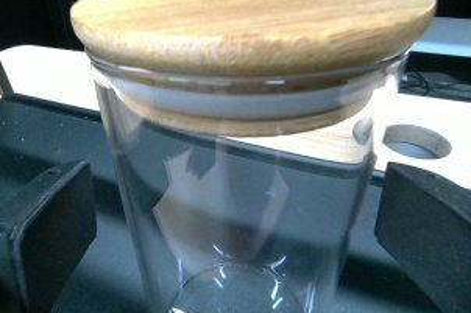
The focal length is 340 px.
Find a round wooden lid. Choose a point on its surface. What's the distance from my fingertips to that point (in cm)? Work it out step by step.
Where the fingertips would meet: pixel (232, 172), depth ≈ 11.2 cm
Round wooden lid: pixel (250, 24), depth ≈ 4.8 cm
Ahead = object depth − fingertip depth = 4.8 − 11.2 = -6.4 cm
Right of the fingertips ≈ -0.2 cm
Down from the fingertips ≈ -2.5 cm
Total distance = √(ahead² + right² + down²) = √((-6.4)² + (-0.2)² + (-2.5)²) = 6.9 cm
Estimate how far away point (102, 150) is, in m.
0.251
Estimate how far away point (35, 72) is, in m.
0.430
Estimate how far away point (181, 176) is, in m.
0.062
